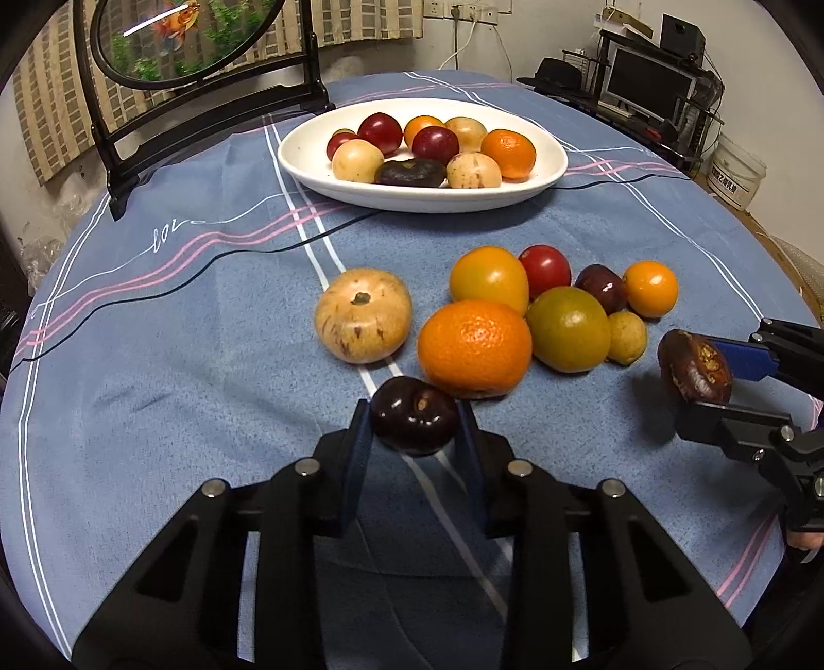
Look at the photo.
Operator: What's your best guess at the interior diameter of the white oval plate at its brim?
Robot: 24 centimeters
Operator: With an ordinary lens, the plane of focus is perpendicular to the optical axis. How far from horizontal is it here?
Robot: 36 degrees
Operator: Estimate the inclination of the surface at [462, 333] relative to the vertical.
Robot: 69 degrees
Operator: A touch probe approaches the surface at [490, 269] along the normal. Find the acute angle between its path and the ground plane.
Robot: 73 degrees
